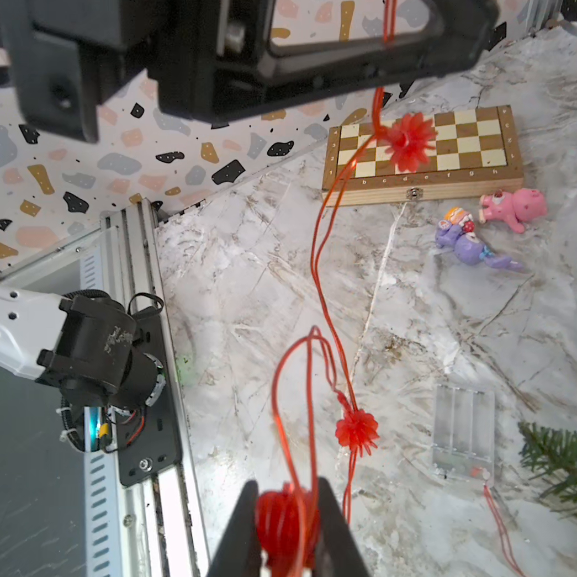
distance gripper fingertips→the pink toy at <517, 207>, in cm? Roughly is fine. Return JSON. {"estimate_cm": 43}
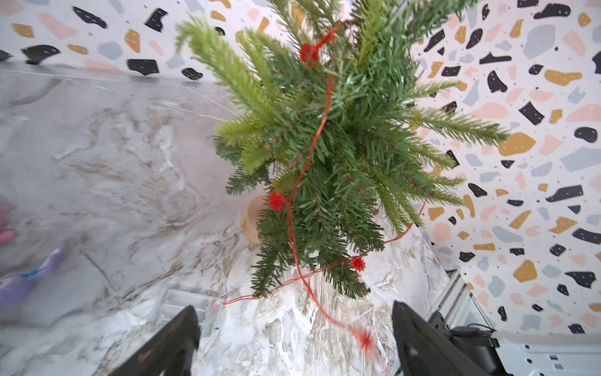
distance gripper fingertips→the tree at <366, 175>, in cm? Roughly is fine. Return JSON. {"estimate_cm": 13}
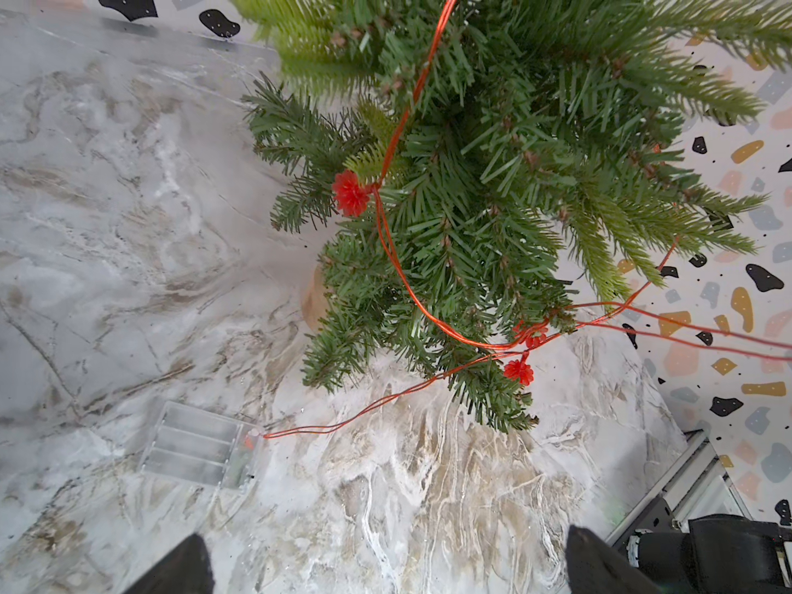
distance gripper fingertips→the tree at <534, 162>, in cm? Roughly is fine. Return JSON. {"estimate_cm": 14}
